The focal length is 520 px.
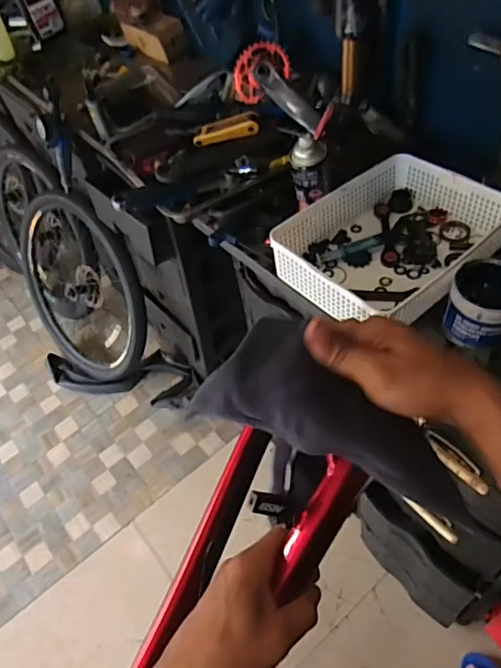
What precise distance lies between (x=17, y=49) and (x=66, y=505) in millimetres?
1441

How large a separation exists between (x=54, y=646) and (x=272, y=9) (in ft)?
5.413

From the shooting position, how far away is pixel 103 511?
5.279 feet

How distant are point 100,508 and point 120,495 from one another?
0.069 m

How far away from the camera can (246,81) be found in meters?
1.036

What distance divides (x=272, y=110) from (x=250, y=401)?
85.1 cm

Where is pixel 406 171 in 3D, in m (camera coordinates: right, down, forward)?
(0.282, -0.292, 0.935)

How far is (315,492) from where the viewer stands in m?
0.391

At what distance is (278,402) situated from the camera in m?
0.367

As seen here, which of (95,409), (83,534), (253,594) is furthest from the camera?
(95,409)

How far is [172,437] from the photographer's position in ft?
5.703

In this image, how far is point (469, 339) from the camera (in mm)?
731

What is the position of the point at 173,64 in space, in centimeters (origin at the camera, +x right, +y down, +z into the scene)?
(-21.8, -76.0, 149.0)

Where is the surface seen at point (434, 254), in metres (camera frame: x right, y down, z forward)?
(0.302, -0.130, 0.849)

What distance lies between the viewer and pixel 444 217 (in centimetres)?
90.5

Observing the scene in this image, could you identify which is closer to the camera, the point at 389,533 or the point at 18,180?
the point at 389,533

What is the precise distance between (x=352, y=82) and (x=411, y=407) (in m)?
0.532

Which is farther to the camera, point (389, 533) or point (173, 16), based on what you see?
point (173, 16)

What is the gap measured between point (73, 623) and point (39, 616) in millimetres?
104

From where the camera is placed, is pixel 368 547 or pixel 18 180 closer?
pixel 368 547

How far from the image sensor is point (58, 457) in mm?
1739

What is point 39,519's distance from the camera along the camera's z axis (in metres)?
1.629

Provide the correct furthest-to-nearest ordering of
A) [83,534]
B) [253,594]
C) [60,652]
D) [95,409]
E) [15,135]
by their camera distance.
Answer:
[15,135] → [95,409] → [83,534] → [60,652] → [253,594]
